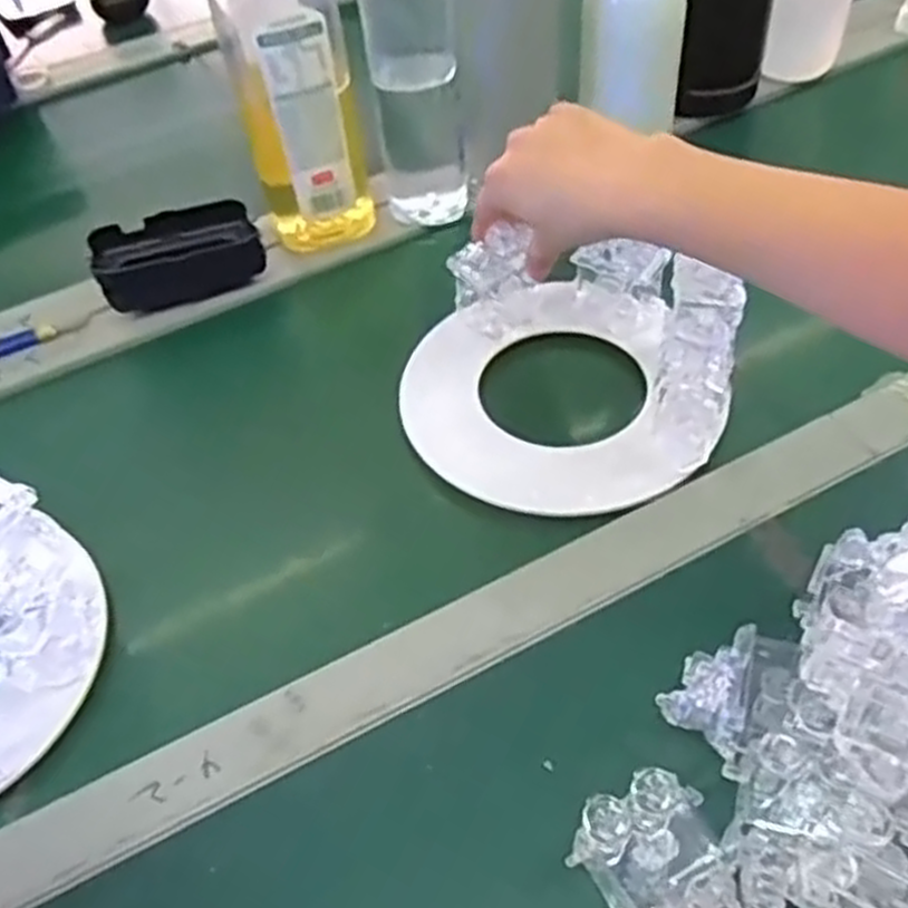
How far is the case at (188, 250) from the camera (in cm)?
60.4
